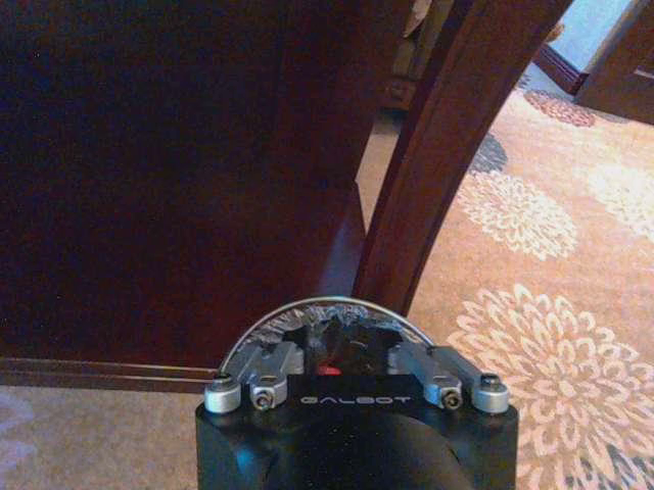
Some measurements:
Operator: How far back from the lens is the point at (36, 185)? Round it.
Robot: 67 centimetres from the camera.
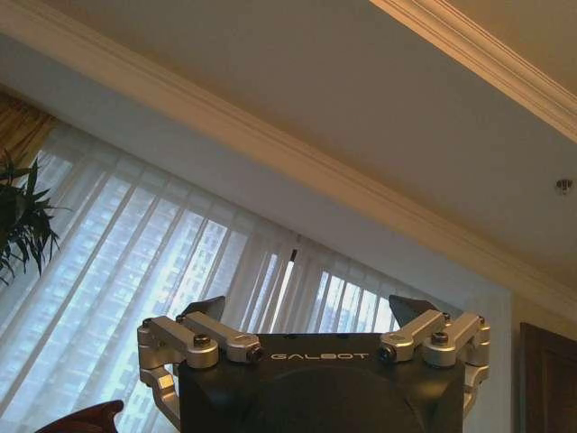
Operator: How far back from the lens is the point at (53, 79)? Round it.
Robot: 193 centimetres from the camera.
